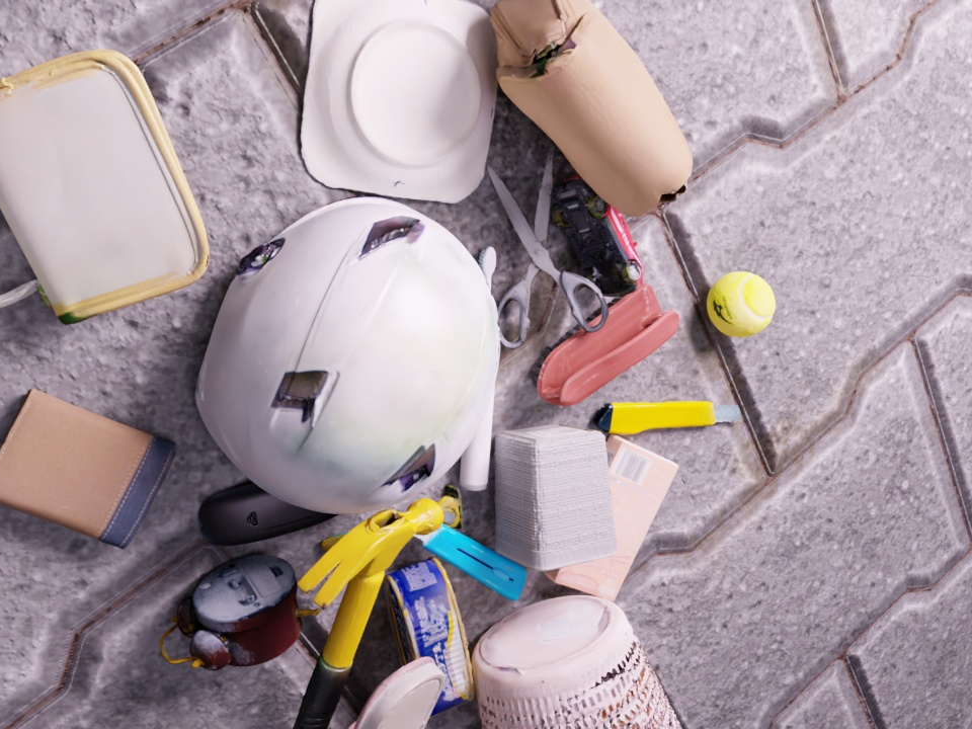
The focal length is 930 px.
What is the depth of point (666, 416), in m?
0.94
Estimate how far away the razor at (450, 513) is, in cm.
82.8
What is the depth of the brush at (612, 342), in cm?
85.7
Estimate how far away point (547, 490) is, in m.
0.81
